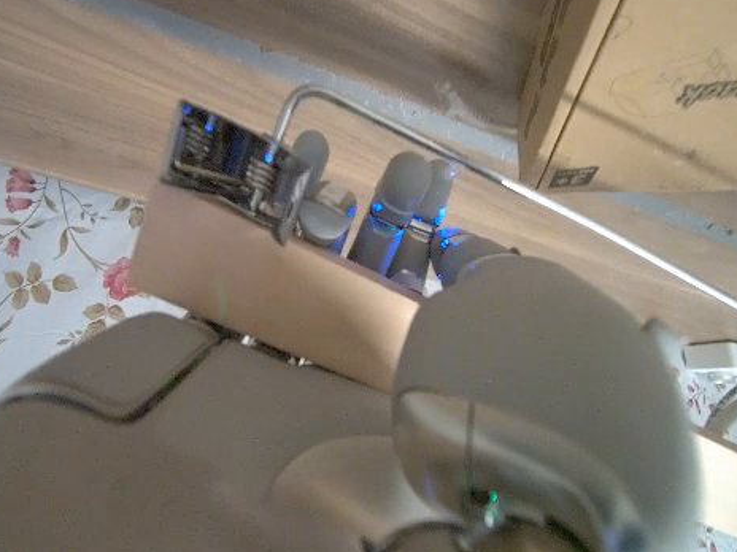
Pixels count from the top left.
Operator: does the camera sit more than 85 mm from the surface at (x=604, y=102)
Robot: yes
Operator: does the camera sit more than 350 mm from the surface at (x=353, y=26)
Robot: no
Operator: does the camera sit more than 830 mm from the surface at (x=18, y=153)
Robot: no
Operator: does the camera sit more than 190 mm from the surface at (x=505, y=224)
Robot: yes
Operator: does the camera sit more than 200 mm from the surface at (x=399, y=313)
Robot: no
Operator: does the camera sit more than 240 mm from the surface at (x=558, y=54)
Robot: no
